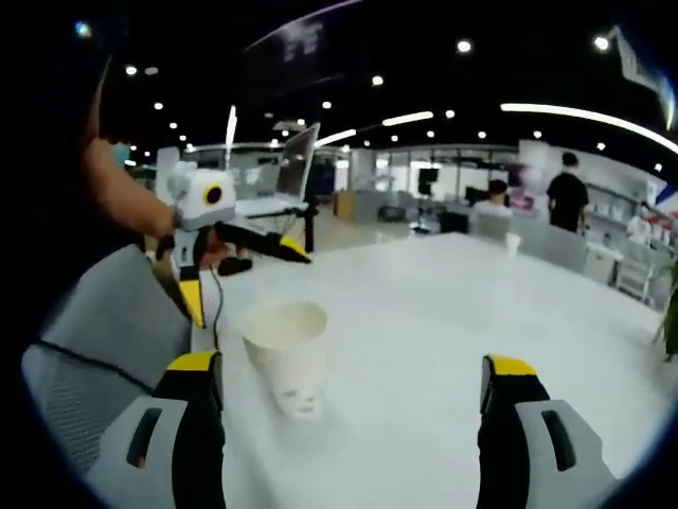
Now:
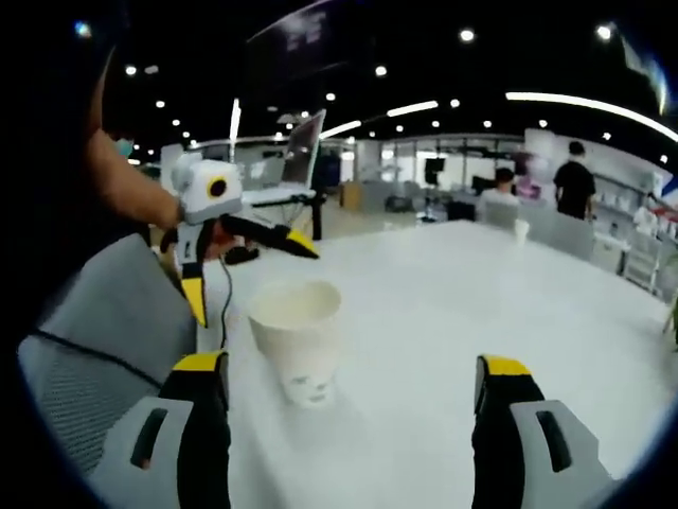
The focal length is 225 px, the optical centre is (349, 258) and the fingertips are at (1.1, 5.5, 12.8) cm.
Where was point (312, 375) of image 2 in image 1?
[302, 389]
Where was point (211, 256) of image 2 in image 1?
[205, 265]
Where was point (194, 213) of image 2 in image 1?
[190, 220]
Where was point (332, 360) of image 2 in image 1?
[320, 375]
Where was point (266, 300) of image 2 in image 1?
[257, 321]
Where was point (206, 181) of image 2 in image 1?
[201, 189]
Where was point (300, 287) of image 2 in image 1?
[288, 309]
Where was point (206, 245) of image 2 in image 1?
[201, 253]
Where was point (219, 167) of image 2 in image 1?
[215, 175]
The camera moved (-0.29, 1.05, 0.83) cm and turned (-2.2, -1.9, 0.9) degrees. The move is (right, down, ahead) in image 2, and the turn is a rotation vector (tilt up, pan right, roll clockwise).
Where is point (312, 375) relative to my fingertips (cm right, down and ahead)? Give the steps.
Match in image 1: (302, 389)
Lens distortion: too large to triangulate
Depth by eye ≈ 15.5 cm
Right of the camera ≈ -2.9 cm
Down from the camera ≈ 9.0 cm
From the fingertips = (right, down, depth) - fingertips = (-2.9, 9.0, 15.5) - (1.1, 5.5, 12.8) = (-4.0, 3.5, 2.7) cm
Would the fingertips close on that exact spot? no
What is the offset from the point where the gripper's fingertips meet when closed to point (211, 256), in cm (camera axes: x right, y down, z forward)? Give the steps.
Match in image 1: (205, 265)
Lens distortion: too large to triangulate
Depth by eye ≈ 28.1 cm
Right of the camera ≈ -20.0 cm
Down from the camera ≈ -0.3 cm
From the fingertips = (right, down, depth) - fingertips = (-20.0, -0.3, 28.1) - (1.1, 5.5, 12.8) = (-21.1, -5.8, 15.3) cm
Would the fingertips close on that exact spot? no
